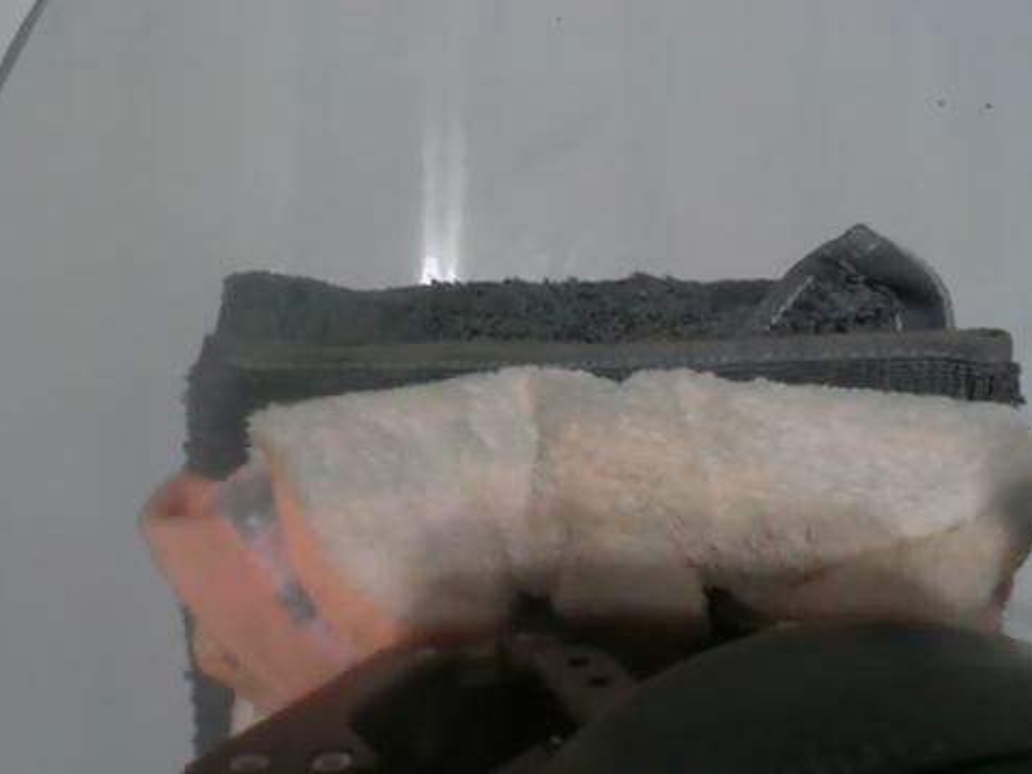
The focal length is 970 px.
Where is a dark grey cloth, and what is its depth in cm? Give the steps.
Position in the image: (846, 323)
Edge pixels: (190, 380), (948, 308)
Apparent size = √((948 - 190)² + (380 - 308)²) = 761 px
Physical size ≈ 16.4 cm
Distance from the camera = focal length · physical size / apparent size = 970 · 16.4 / 761 = 20.9 cm
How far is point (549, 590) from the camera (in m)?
0.154
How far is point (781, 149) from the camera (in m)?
0.268
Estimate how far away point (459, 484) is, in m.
0.154
